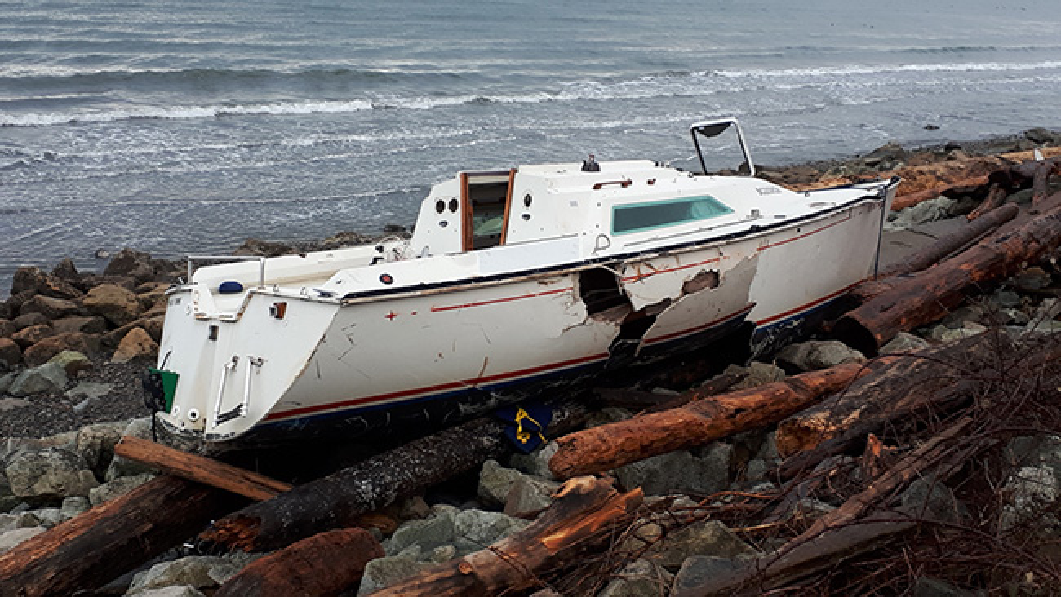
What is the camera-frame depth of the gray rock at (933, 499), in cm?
462.1
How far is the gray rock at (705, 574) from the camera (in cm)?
440.6
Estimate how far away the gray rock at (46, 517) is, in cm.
718.4
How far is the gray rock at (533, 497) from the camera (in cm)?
642.6
